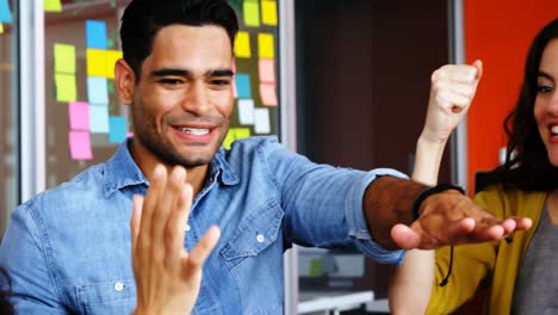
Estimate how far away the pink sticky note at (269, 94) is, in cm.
442.6
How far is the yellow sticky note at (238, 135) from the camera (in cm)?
426.2
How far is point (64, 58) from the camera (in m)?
3.551
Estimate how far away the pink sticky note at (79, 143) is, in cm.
358.8
